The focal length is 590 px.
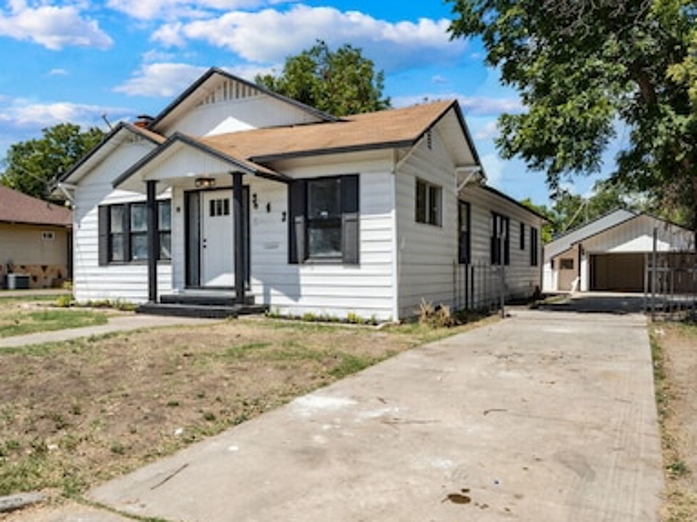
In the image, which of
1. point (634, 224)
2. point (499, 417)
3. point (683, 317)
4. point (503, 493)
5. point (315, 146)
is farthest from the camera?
point (634, 224)

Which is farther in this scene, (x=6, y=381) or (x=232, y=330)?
(x=232, y=330)

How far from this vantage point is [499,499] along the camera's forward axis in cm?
340

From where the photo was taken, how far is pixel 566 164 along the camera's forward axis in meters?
14.8

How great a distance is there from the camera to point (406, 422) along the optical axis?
192 inches

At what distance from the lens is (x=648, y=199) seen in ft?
79.1

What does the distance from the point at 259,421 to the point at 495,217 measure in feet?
50.9

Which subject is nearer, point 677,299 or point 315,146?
point 315,146

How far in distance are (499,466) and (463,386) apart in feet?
7.41

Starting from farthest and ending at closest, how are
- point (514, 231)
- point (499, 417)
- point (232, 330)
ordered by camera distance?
point (514, 231), point (232, 330), point (499, 417)

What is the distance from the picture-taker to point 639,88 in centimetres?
1549

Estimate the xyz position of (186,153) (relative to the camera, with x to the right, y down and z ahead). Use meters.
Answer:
(-3.26, -2.15, 11.84)

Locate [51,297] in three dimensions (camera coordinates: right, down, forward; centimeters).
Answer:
(-962, 118, 1886)

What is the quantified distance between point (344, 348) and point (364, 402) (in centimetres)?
279

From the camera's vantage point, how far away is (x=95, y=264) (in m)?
14.7

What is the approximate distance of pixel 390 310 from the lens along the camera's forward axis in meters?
11.1

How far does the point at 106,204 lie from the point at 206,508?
41.6ft

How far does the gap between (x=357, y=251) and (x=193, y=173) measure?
3.62 metres

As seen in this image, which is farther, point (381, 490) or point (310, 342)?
point (310, 342)

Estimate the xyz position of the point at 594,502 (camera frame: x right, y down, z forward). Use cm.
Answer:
(139, 137, 340)

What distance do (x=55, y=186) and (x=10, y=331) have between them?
21.5ft

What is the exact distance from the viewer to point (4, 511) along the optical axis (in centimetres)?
318

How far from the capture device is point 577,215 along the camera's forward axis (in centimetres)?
6403
